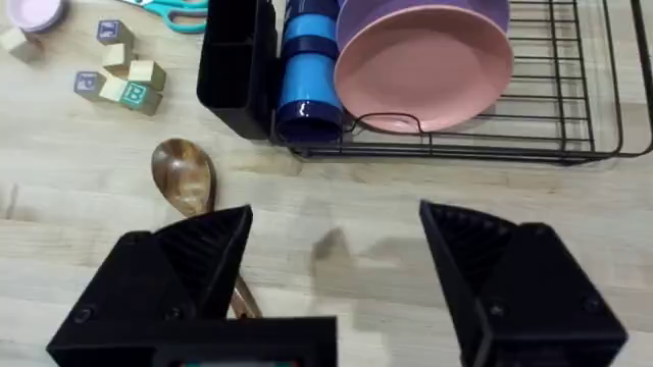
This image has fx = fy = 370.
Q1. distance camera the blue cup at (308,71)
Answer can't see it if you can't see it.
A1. about 408 mm

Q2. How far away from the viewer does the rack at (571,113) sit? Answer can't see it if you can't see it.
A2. about 477 mm

